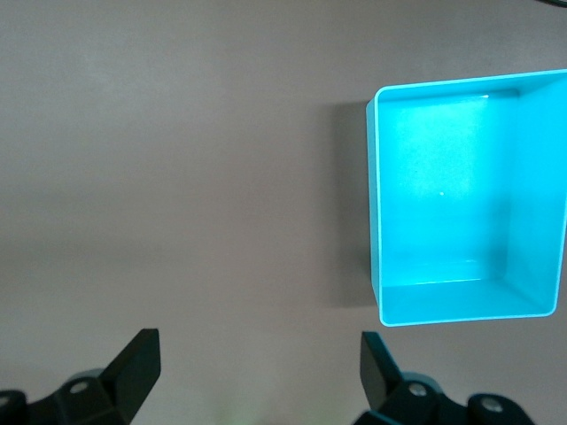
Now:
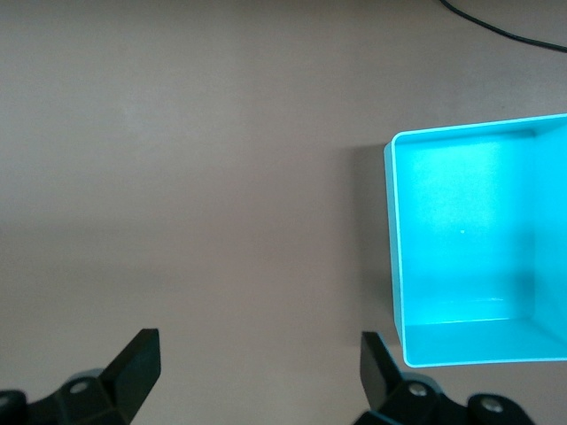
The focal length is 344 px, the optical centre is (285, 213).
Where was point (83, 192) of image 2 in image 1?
[43, 149]
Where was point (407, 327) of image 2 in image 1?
[385, 288]
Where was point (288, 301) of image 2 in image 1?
[265, 264]
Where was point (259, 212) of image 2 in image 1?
[235, 173]
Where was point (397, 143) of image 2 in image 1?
[380, 100]
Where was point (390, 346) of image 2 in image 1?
[366, 307]
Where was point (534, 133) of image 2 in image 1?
[519, 92]
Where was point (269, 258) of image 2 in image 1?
[246, 220]
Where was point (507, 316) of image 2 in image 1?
[480, 277]
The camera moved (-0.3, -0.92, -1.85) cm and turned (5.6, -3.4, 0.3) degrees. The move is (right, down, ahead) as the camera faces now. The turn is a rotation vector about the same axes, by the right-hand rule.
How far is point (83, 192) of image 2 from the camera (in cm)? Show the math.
In image 1: (43, 149)
Lens distortion: small
Corrected for the turn = (43, 149) rotated by (-5.6, 3.4, -0.3) degrees = (75, 186)
Disparity in x = 75 − 83 = -8 px, too small to triangulate
Estimated depth ≈ 57.9 cm
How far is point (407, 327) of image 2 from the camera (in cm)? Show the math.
In image 1: (385, 288)
Lens distortion: small
Corrected for the turn = (385, 288) rotated by (-5.6, 3.4, -0.3) degrees = (411, 325)
Disparity in x = 411 − 407 = 4 px, too small to triangulate
Estimated depth ≈ 56.6 cm
